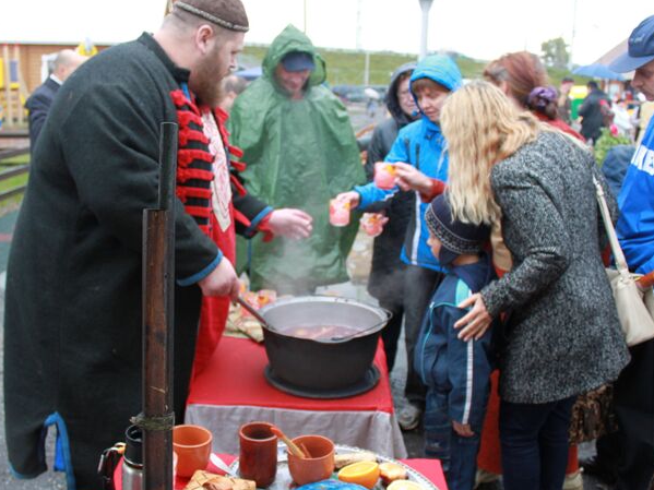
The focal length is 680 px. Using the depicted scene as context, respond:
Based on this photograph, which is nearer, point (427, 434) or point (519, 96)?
point (427, 434)

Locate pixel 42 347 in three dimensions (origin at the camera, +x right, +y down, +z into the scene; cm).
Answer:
(-97, 35, 228)

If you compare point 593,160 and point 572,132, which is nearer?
point 593,160

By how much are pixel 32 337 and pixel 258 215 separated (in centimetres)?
107

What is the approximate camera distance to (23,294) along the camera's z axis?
230 centimetres

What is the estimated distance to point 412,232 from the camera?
360 centimetres

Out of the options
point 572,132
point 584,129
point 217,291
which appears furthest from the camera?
point 584,129

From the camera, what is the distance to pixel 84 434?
2.31 metres

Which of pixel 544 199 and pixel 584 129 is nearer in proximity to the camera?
pixel 544 199

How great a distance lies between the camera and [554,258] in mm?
2245

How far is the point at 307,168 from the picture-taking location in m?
4.52

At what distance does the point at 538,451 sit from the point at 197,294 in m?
1.46

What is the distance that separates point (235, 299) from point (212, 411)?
16.7 inches

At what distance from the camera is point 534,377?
240 centimetres

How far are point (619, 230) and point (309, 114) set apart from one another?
2246 mm

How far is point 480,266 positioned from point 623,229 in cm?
80

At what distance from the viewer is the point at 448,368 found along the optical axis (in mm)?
2412

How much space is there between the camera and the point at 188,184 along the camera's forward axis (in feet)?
7.41

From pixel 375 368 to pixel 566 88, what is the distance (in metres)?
15.3

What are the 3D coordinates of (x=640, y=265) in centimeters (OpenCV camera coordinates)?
(128, 8, 277)

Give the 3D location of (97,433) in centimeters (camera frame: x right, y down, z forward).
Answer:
(-79, 65, 231)

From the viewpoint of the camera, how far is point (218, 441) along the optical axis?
244 cm

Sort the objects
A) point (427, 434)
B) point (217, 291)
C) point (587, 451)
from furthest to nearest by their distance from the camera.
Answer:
point (587, 451), point (427, 434), point (217, 291)
